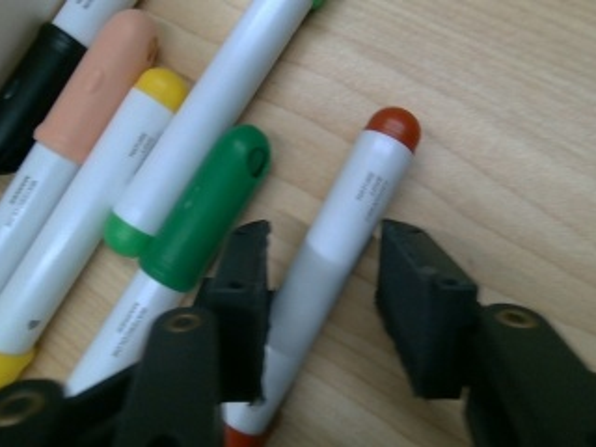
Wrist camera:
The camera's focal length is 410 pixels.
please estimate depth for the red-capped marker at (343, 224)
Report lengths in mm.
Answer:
102 mm
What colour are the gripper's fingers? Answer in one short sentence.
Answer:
The gripper's fingers are black.
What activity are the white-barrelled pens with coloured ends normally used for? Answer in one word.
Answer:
Drawing
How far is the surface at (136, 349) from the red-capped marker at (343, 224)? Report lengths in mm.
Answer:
62 mm
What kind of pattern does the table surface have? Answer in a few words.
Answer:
Light wood grain
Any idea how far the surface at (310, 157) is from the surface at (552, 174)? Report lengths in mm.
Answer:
66 mm
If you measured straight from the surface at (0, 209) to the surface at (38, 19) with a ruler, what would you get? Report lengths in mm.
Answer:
56 mm
